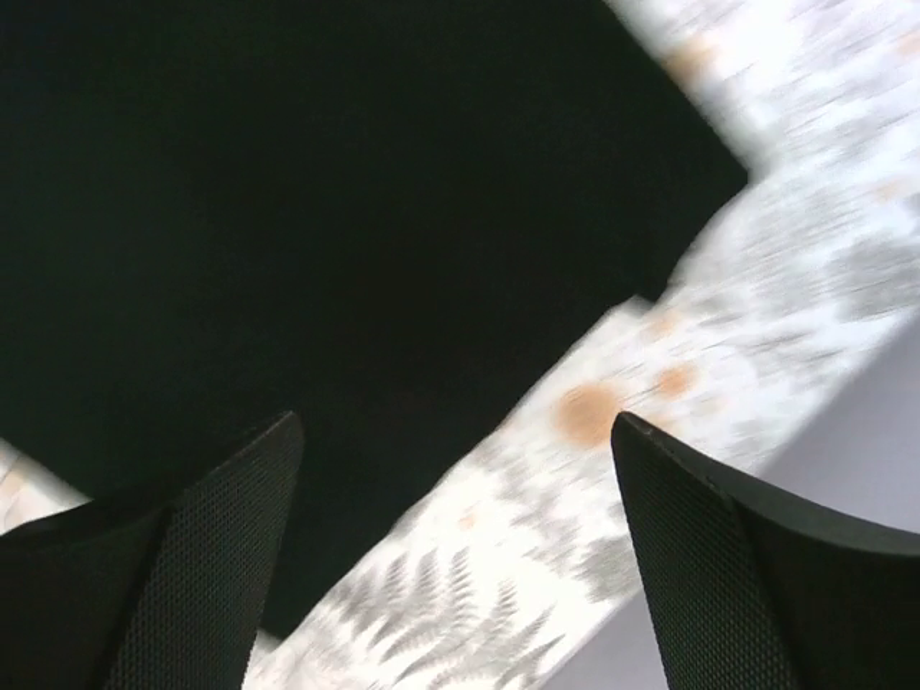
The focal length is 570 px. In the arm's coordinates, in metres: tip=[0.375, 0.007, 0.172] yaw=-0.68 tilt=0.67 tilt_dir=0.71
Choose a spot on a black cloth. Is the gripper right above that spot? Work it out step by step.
Black cloth: at (352, 214)
Where the gripper would land: (415, 322)
Error right in the picture: about -0.032 m
Error up in the picture: about 0.057 m
Picture right, in the arm's axes = (cos(yaw), sin(yaw)) = (cos(-0.68), sin(-0.68)) = (0.778, -0.629)
Picture up, in the arm's axes = (-sin(yaw), cos(yaw)) = (0.629, 0.778)
Move = error right * picture right + error up * picture up = -0.032 * (0.778, -0.629) + 0.057 * (0.629, 0.778) = (0.011, 0.064) m
Target = tip + move = (0.375, 0.007) + (0.011, 0.064) = (0.386, 0.071) m
Distance to move = sqrt(0.011^2 + 0.064^2) = 0.065 m
Lined up (within 0.02 m)? 0.065 >= 0.02, so no
